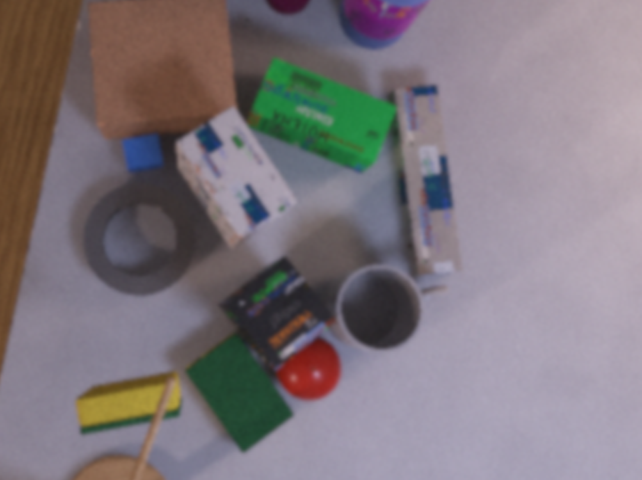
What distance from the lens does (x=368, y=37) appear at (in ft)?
3.315

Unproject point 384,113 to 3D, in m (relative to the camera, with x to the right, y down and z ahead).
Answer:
(0.063, -0.125, 0.966)

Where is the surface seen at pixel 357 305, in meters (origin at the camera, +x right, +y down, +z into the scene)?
(0.036, 0.066, 1.024)

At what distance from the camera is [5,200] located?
1896mm

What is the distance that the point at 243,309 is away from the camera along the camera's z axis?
819 millimetres

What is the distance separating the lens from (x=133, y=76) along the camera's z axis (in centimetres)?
92.8

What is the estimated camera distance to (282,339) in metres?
0.822

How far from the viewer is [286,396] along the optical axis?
3.320 ft

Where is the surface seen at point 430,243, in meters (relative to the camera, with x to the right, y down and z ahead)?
(0.109, 0.002, 1.008)

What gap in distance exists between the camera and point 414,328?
0.936 metres

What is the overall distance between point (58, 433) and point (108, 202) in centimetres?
24.0

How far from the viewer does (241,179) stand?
2.806ft

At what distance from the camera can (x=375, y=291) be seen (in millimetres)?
1028
